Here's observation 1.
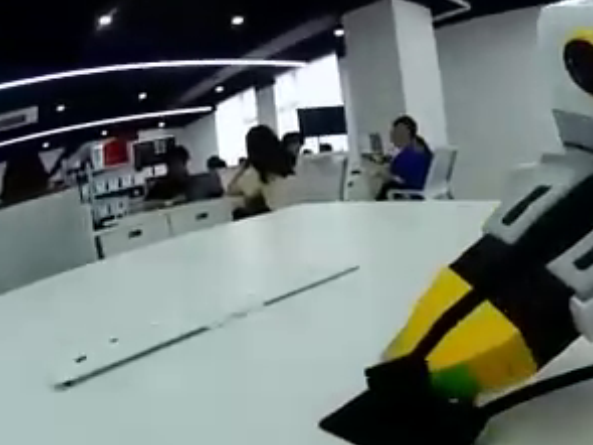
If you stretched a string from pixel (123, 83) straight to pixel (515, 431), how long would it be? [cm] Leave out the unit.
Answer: 658
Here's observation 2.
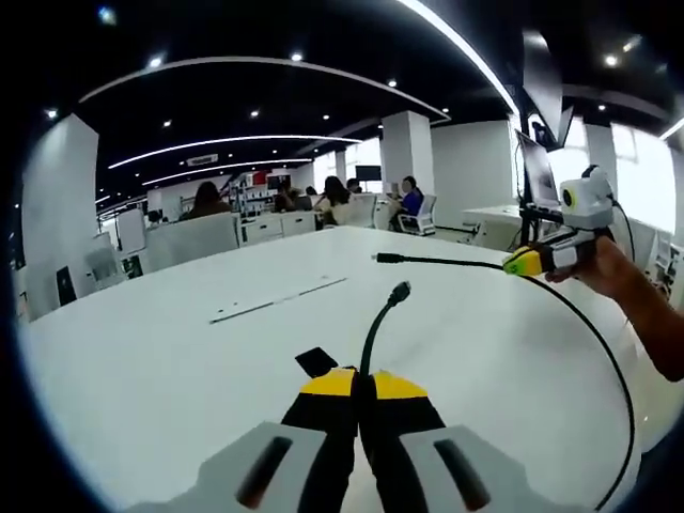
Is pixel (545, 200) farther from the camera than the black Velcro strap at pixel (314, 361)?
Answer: yes
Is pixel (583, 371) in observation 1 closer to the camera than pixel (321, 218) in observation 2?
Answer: yes
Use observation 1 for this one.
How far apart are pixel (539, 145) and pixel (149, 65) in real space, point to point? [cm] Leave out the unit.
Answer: 486
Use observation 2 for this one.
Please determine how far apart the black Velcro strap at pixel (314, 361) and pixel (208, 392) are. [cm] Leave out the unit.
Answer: 13
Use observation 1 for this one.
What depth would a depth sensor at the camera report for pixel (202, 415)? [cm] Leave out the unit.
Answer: 19
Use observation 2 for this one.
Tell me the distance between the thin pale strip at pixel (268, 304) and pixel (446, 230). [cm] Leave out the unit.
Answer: 505
